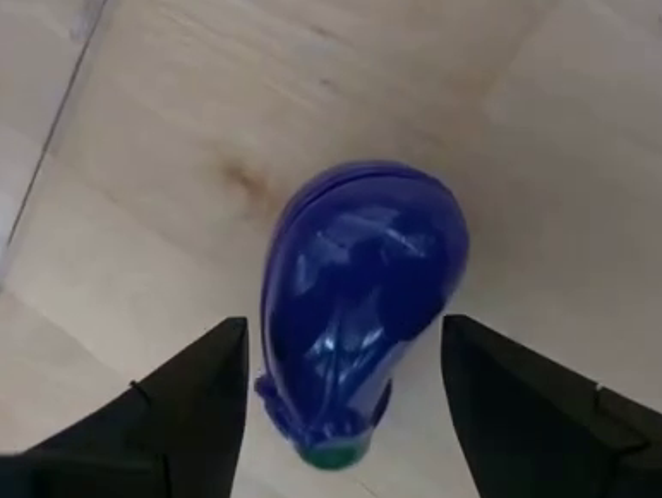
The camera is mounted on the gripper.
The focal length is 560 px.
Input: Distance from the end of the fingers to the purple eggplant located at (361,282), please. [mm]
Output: 17 mm
